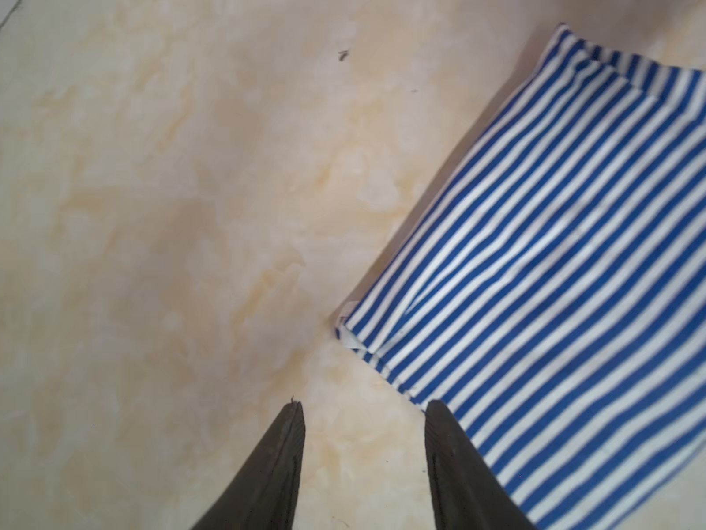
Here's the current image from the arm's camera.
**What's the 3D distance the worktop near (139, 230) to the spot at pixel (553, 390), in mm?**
Approx. 315 mm

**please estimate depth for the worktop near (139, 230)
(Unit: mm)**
Approx. 242 mm

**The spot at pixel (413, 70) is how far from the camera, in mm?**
Approx. 201 mm

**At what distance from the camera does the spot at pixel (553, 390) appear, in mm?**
Approx. 175 mm

